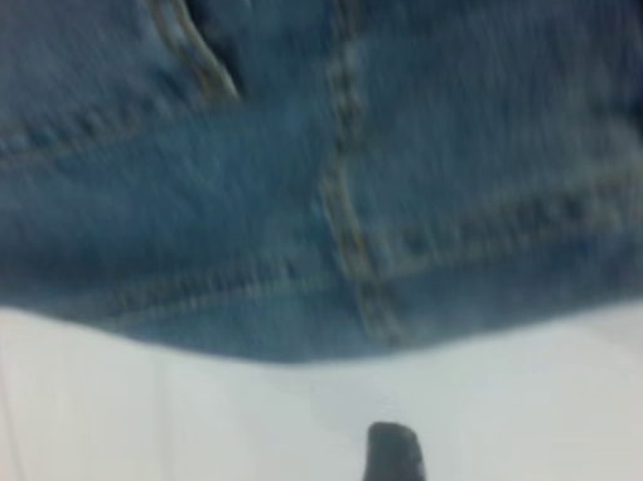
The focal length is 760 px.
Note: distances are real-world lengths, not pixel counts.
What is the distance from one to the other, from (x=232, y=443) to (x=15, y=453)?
0.442ft

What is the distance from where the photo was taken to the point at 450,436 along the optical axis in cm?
21.5

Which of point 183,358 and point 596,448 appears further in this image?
point 183,358

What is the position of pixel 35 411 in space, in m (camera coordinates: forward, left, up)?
(0.322, 0.121, -0.072)

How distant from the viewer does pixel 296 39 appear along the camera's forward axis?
0.626 feet

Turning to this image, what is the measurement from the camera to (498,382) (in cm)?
20.2

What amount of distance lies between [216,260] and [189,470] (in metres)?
0.101

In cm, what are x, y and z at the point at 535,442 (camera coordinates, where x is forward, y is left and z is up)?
(20.2, -5.6, -5.3)

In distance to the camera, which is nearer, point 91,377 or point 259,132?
point 259,132

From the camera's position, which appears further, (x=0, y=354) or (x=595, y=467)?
(x=0, y=354)

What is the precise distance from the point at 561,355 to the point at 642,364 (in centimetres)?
1.8

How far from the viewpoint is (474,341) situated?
0.661ft

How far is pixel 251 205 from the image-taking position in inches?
8.30

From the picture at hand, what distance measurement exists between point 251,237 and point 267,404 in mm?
65

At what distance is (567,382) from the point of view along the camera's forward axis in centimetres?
19.2

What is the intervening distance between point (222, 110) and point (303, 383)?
89 millimetres

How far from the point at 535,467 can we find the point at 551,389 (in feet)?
0.082

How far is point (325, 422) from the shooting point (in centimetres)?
23.8

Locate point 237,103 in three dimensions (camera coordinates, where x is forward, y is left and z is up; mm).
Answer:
(202, 22, 36)

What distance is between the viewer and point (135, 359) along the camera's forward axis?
277 mm

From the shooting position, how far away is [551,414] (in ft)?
0.647
